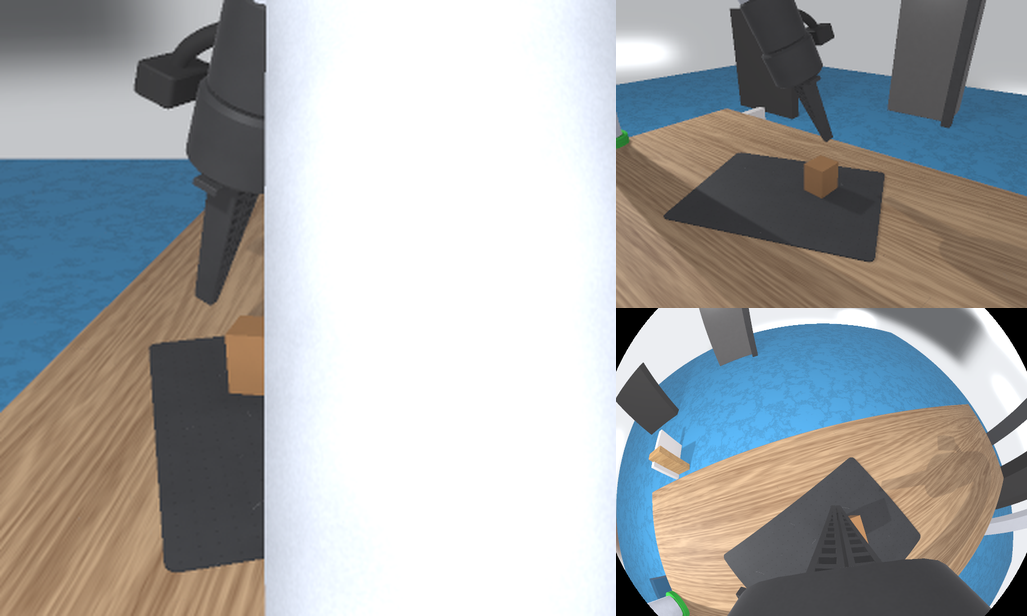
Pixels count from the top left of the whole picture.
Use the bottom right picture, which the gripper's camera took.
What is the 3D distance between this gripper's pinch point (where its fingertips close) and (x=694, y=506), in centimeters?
31.1

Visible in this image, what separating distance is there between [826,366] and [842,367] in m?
0.206

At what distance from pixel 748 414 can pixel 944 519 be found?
4.904 feet

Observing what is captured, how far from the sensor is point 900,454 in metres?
0.291

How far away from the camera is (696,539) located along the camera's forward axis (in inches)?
7.20

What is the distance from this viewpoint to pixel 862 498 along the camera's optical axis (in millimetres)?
246

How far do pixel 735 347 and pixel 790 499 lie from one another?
2.636m

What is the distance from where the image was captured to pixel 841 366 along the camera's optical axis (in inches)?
61.88

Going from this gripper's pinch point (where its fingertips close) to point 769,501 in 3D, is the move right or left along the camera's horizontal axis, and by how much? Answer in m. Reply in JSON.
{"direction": "left", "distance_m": 0.111}

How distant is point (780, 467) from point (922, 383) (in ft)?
8.806

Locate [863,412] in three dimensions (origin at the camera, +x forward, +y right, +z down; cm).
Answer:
(125.1, 41.1, -47.7)

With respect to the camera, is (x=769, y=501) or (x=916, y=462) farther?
(x=916, y=462)

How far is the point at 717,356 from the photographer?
138.2 cm

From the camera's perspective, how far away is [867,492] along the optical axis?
0.251m

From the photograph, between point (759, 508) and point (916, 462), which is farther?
point (916, 462)

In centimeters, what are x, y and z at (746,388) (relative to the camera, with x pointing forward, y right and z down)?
(131.0, -87.5, -85.5)

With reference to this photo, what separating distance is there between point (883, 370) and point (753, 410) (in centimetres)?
191.2

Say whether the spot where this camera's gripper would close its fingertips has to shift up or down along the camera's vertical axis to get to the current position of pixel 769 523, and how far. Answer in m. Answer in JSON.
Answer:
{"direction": "down", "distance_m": 0.050}

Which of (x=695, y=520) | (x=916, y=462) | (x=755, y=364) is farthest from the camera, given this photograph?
(x=755, y=364)

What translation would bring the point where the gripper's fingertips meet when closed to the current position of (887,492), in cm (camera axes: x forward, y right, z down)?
(10.0, 11.5, 0.3)

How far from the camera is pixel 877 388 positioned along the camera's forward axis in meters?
1.439

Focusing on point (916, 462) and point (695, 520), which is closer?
point (695, 520)

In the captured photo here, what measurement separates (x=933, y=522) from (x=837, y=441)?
301 millimetres

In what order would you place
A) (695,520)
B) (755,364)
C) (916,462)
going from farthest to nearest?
(755,364) > (916,462) > (695,520)

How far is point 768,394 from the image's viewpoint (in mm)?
1271

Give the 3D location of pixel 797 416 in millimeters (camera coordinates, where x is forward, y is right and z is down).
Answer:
(1178, -214, -406)

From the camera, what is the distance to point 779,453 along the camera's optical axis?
271 millimetres
